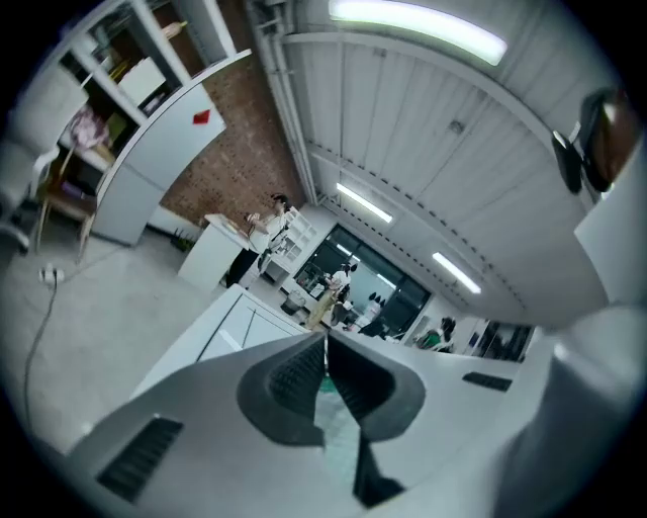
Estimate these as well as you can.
Is the surface at (189, 190) at a shallower depth than the surface at (297, 197)?
Yes.
Check if the brick wall is closer to camera than the surface at (261, 191). Not visible? Then just say "NOT_FOUND".
Yes.
